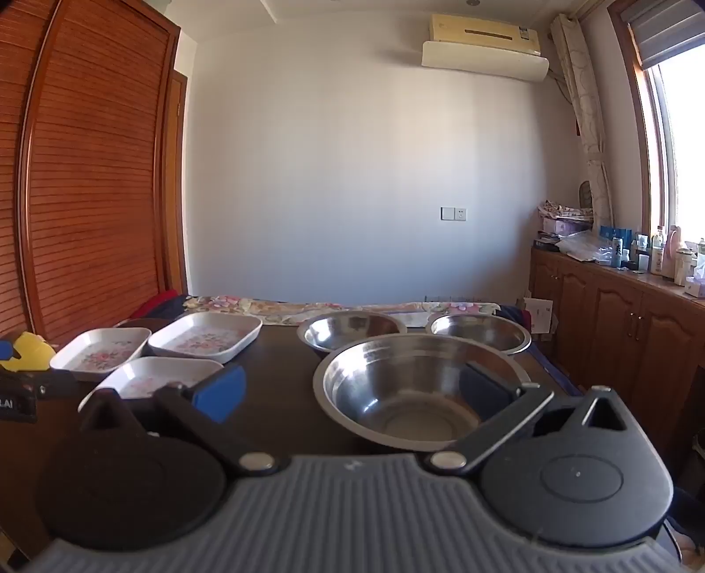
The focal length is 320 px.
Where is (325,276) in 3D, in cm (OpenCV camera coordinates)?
(-20.8, -8.8, 217.5)

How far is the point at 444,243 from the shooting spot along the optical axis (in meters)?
2.074

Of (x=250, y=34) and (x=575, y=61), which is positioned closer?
(x=575, y=61)

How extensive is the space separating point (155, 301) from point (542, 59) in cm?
252.2

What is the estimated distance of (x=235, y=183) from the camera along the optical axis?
2085 millimetres

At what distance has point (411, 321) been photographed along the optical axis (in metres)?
1.220

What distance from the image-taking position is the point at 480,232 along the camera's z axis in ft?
6.692

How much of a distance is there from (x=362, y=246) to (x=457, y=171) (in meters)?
0.810

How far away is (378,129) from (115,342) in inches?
79.39

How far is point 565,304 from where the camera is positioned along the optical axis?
157.8 centimetres

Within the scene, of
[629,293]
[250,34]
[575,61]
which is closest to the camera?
[629,293]

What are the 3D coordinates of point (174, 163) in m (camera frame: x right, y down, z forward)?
(-0.786, -0.541, 1.167)

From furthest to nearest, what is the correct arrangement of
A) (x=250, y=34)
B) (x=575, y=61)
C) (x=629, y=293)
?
(x=250, y=34) > (x=575, y=61) > (x=629, y=293)

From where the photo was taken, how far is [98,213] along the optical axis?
76.4cm

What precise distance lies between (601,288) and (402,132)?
152.8 centimetres

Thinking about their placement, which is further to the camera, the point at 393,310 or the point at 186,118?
the point at 186,118

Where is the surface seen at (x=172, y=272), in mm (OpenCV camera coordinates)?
(-786, -73, 1229)

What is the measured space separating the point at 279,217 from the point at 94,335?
6.148ft

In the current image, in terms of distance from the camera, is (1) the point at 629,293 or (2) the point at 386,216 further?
(2) the point at 386,216

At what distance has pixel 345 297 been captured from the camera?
2.197 meters

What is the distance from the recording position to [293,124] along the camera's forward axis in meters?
1.974

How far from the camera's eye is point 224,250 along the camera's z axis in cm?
218.8

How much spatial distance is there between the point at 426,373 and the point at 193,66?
2.807 meters
